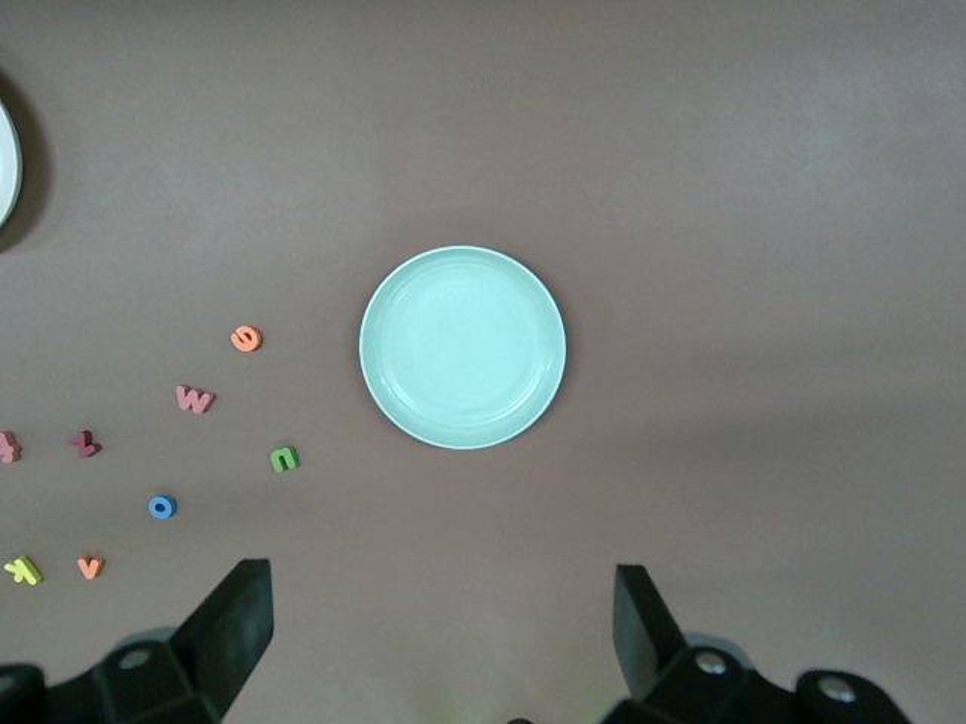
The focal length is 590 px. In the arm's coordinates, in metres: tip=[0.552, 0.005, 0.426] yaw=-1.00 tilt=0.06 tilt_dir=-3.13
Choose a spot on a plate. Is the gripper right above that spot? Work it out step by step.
Plate: pixel (461, 338)
Going straight down, the gripper lands at: (486, 352)
Gap right in the image ≈ -0.025 m
Gap up in the image ≈ 0.014 m
Image right, in the arm's axes = (cos(yaw), sin(yaw)) = (cos(-1.00), sin(-1.00)) = (0.540, -0.841)
Image up, in the arm's axes = (-sin(yaw), cos(yaw)) = (0.841, 0.540)
Move = gap right × image right + gap up × image up = -0.025 × (0.540, -0.841) + 0.014 × (0.841, 0.540) = (-0.002, 0.029) m
Target = tip + move = (0.552, 0.005) + (-0.002, 0.029) = (0.550, 0.034) m
Distance to move = √((-0.002)² + 0.029²) = 0.029 m
Lined up (within 0.02 m)? 0.029 ≥ 0.02, so no
